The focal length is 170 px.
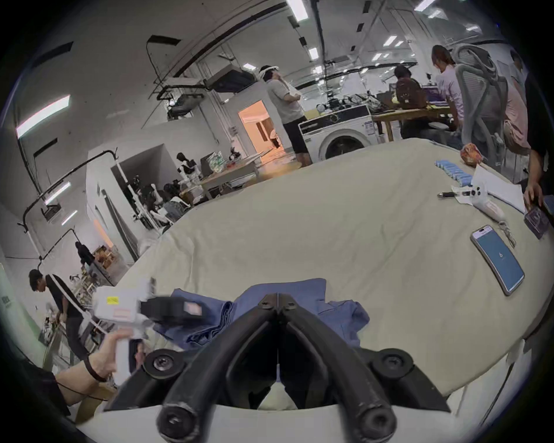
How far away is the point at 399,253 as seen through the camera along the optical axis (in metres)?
0.246

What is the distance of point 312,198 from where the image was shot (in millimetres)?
584

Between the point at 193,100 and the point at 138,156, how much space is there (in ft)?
8.725

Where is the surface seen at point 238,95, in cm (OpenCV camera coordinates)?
(-147.3, -478.1, 501.8)

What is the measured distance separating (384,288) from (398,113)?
131.5cm

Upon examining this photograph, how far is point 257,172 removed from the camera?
58.70 inches

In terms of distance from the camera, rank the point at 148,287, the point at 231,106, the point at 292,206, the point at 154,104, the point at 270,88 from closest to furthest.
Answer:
the point at 148,287 → the point at 292,206 → the point at 270,88 → the point at 154,104 → the point at 231,106

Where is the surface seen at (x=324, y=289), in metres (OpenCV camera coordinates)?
(0.077, 0.110, 0.246)

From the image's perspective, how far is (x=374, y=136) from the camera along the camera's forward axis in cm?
104.9

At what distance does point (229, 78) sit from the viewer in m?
3.761

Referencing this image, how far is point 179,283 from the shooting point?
17.80 inches

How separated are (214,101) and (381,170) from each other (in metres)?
6.741

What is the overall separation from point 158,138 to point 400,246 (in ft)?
19.233

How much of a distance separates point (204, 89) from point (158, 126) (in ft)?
7.015

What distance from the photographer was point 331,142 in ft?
3.939

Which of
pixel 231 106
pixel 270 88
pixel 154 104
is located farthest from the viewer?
pixel 231 106

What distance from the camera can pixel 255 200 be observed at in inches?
33.26

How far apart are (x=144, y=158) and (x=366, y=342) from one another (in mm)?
6020

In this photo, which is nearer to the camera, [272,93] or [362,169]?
[362,169]

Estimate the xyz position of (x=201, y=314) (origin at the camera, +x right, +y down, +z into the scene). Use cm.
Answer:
(-13.2, 16.3, 24.3)

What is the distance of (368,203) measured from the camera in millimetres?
411

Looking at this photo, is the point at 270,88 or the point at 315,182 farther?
the point at 270,88

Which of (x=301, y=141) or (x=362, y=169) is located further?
(x=301, y=141)
